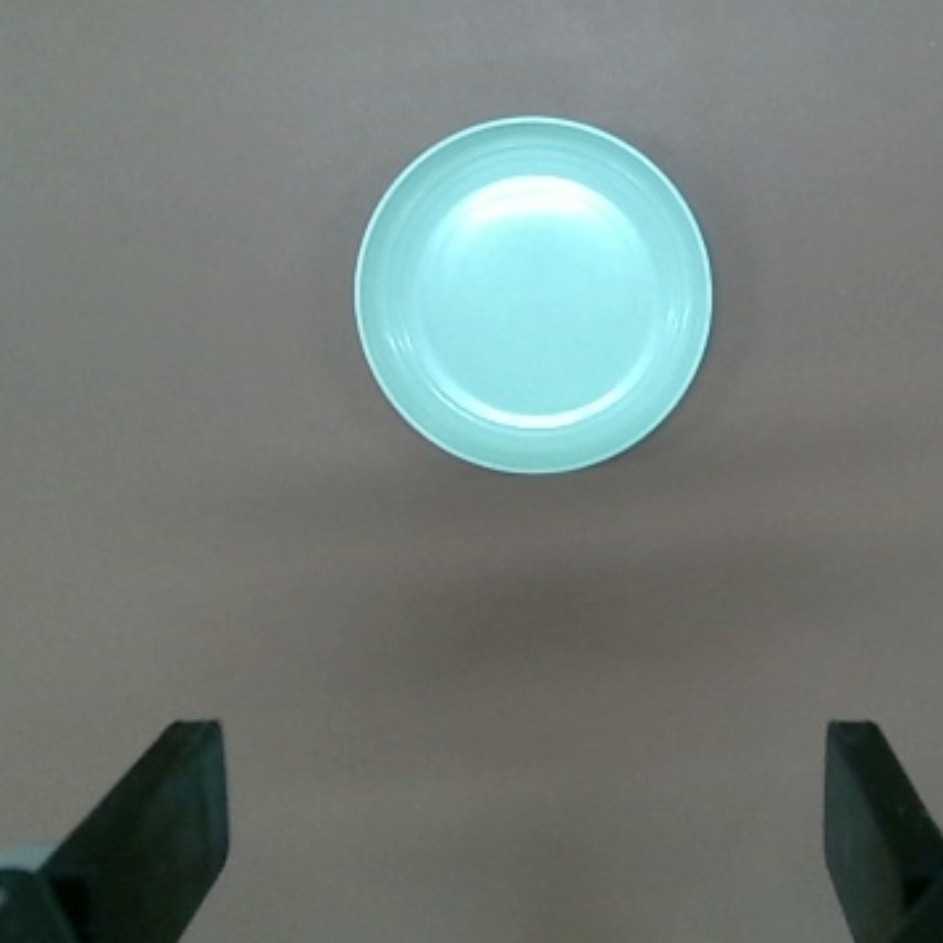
the green plate @ column 534, row 274 along-axis offset from the fingertips = 16.7 inches
the green plate @ column 534, row 274 vertical alignment error from the tool axis, hand camera = up 2.9 inches
